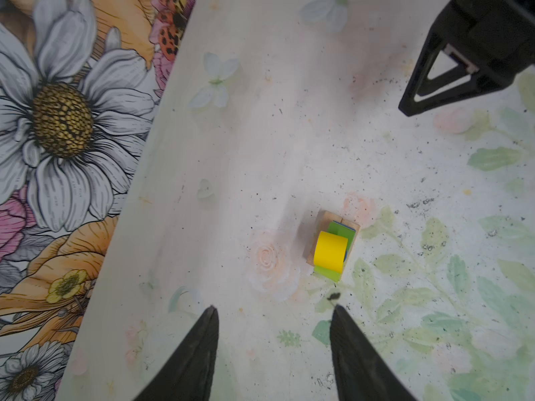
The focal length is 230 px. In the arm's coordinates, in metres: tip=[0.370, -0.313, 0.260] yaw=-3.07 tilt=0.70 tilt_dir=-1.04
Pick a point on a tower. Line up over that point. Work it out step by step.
Tower: pixel (332, 248)
Where the gripper would land: (323, 267)
Error right in the picture ≈ 0.010 m
Error up in the picture ≈ 0.019 m
Picture right, in the arm's axes = (cos(yaw), sin(yaw)) = (cos(-3.07), sin(-3.07)) = (-0.997, -0.072)
Picture up, in the arm's axes = (-sin(yaw), cos(yaw)) = (0.072, -0.997)
Move = error right × picture right + error up × picture up = 0.010 × (-0.997, -0.072) + 0.019 × (0.072, -0.997) = (-0.009, -0.020) m
New position = tip + move = (0.370, -0.313) + (-0.009, -0.020) = (0.361, -0.333) m
Distance to move = √((-0.009)² + (-0.020)²) = 0.022 m
Already lined up (within 0.02 m)? 0.022 ≥ 0.02, so no
